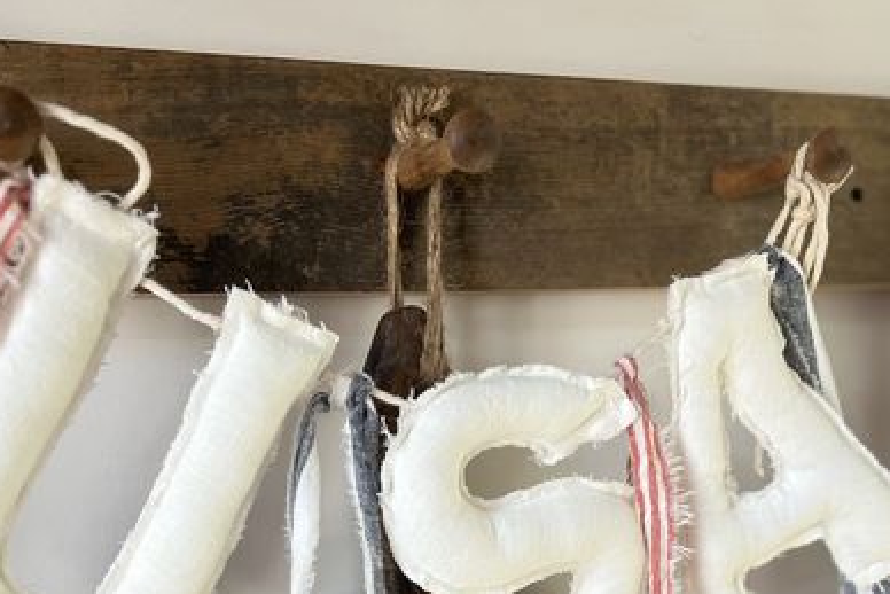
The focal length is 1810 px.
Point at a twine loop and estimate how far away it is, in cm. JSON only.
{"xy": [409, 134], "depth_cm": 61.7}
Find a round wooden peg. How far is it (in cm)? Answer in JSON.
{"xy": [778, 168], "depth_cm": 66.4}
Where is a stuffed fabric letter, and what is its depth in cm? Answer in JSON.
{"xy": [28, 425], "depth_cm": 53.8}
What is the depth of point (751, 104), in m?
0.703
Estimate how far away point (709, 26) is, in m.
0.715
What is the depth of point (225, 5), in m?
0.633
